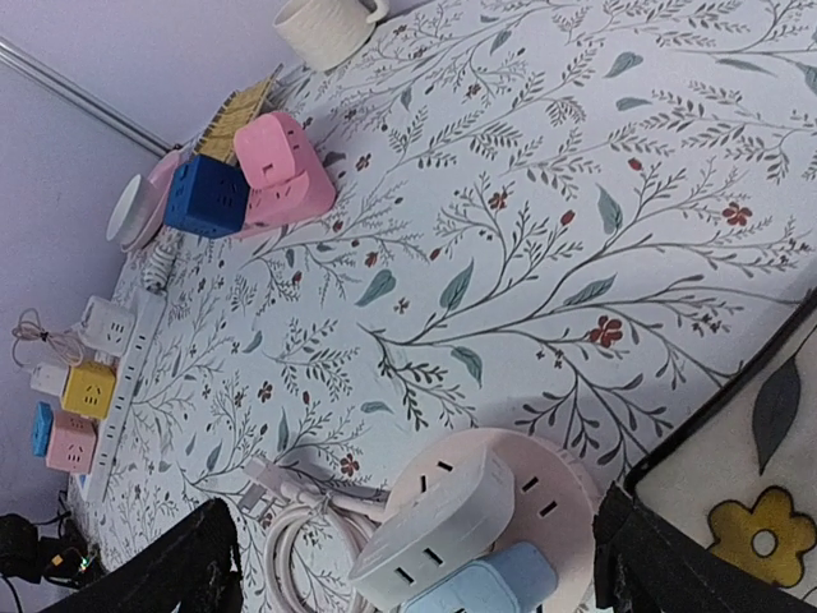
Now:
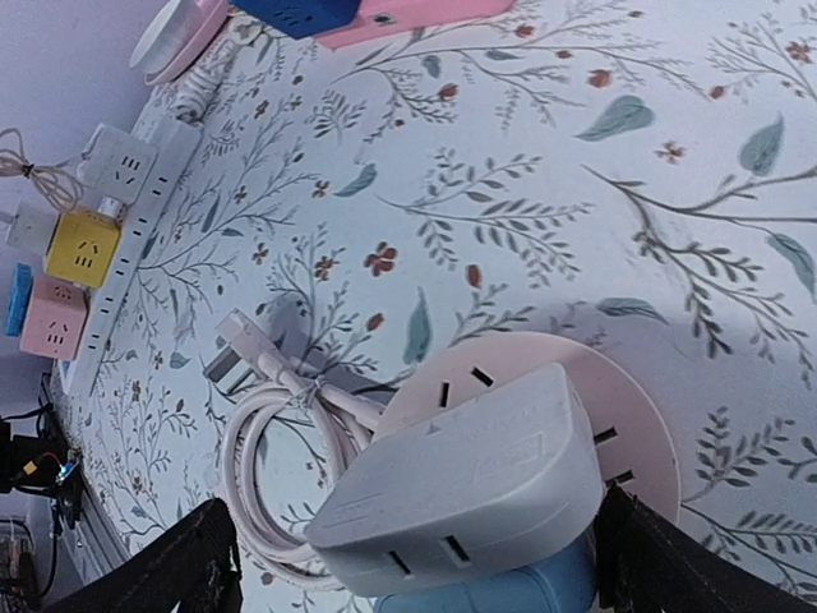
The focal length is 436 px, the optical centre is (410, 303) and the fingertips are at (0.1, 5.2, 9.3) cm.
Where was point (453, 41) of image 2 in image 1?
[302, 237]
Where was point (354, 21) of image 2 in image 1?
[243, 227]
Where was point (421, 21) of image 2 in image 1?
[285, 220]
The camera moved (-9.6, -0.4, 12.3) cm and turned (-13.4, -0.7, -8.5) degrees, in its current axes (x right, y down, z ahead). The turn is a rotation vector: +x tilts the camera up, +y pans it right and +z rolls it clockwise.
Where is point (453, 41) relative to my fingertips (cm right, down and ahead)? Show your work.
Same point in image 1: (302, 237)
Lens distortion: too large to triangulate
Depth by eye ≈ 21.2 cm
Right of the camera ≈ 2.4 cm
Down from the camera ≈ -14.6 cm
From the fingertips = (right, down, depth) − fingertips = (2.4, -14.6, 21.2) − (0.1, 5.2, 9.3) = (2.3, -19.8, 11.9) cm
Would closing now pinch that exact spot? no
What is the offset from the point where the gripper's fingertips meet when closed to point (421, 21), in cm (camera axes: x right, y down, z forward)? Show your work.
Same point in image 1: (285, 220)
Lens distortion: too large to triangulate
Depth by eye ≈ 22.0 cm
Right of the camera ≈ 0.7 cm
Down from the camera ≈ -16.7 cm
From the fingertips = (right, down, depth) − fingertips = (0.7, -16.7, 22.0) − (0.1, 5.2, 9.3) = (0.6, -21.9, 12.7) cm
Would closing now pinch that exact spot? no
